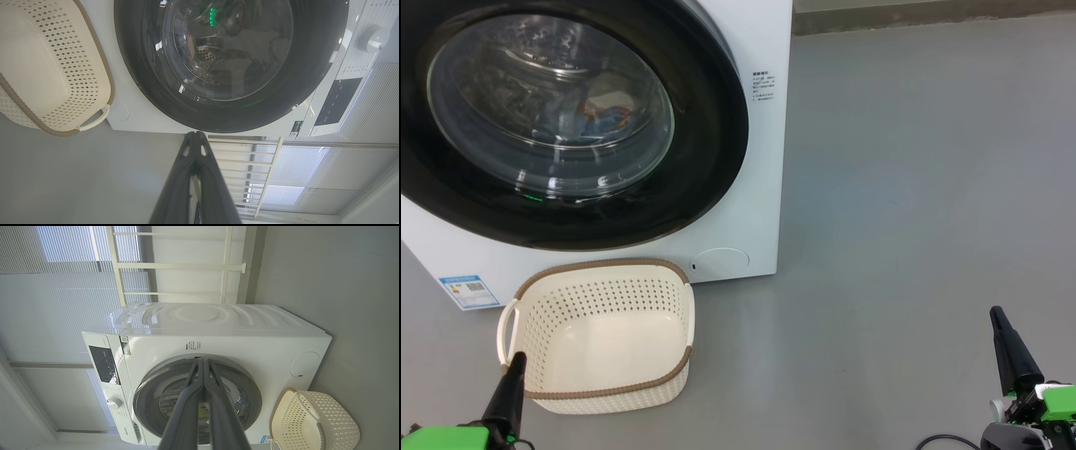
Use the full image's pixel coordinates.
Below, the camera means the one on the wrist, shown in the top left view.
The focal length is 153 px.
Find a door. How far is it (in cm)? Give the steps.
Location: (140, 77)
Edge pixels: (126, 66), (330, 66)
Span in the image = 330 − 126 = 204 px
True span ≈ 45.8 cm
Distance from the camera = focal length × true span ÷ span in the image = 153 × 45.8 ÷ 204 = 34.4 cm
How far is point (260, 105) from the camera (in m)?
0.40
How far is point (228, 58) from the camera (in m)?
0.40
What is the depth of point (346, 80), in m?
0.37
